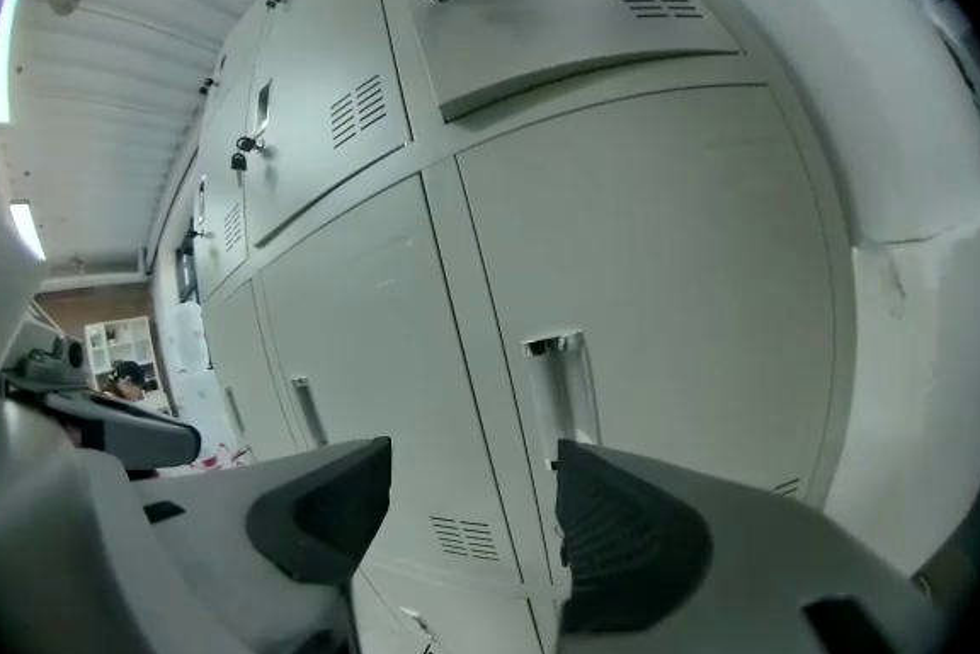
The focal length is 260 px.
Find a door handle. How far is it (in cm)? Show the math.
Pixel: (558, 361)
Opposite edges: (535, 405), (592, 394)
Apparent span = √((592 − 535)² + (405 − 394)²) = 58 px
Physical span ≈ 4.1 cm
Distance = focal length × physical span ÷ apparent span = 260 × 4.1 ÷ 58 = 18.4 cm
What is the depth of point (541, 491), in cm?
18.4
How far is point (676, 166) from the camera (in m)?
0.129
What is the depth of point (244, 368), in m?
0.333
